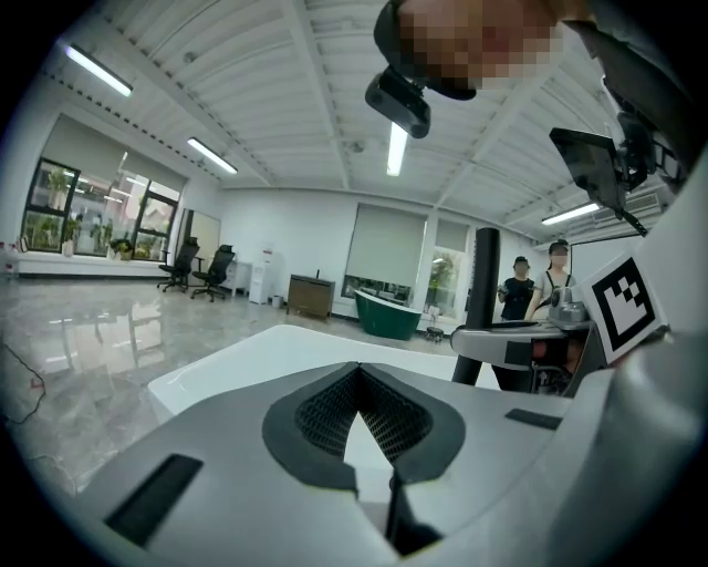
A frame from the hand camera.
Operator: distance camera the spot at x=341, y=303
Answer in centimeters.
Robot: 353.7cm.
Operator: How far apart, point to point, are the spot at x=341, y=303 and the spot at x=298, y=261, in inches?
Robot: 52.4in.
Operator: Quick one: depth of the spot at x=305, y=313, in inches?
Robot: 127.0in.
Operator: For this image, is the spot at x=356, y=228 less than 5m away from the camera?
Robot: Yes.
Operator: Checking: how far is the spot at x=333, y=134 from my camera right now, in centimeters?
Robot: 177.3cm.
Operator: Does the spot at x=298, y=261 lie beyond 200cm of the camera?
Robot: Yes.
